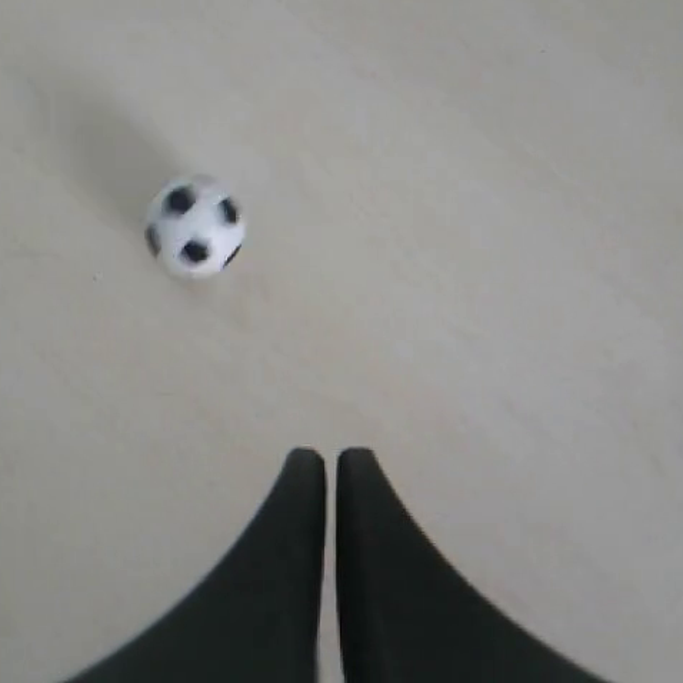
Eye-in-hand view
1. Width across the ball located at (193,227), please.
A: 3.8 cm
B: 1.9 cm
A: 3.8 cm
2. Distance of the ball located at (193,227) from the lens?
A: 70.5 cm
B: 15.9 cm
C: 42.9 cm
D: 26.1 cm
D: 26.1 cm
